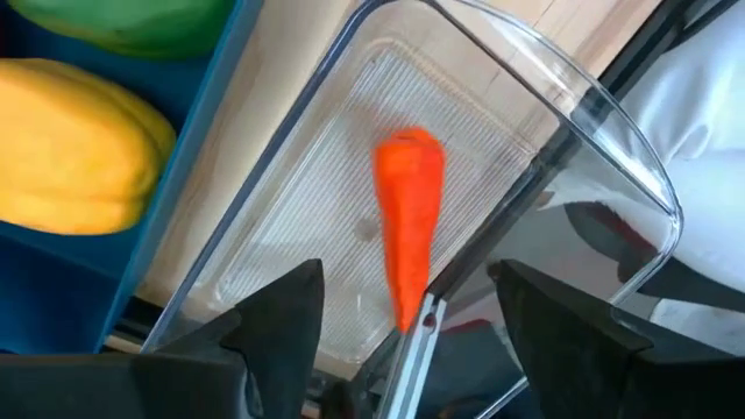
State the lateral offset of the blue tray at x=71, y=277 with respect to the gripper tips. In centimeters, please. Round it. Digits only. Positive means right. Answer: -21
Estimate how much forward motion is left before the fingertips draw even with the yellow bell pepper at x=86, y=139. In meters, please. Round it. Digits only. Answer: 0.06
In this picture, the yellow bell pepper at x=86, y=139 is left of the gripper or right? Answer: left
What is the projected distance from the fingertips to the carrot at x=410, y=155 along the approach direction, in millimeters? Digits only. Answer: 95
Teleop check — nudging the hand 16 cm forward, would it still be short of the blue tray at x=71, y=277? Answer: no
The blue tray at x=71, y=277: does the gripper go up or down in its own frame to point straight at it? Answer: down
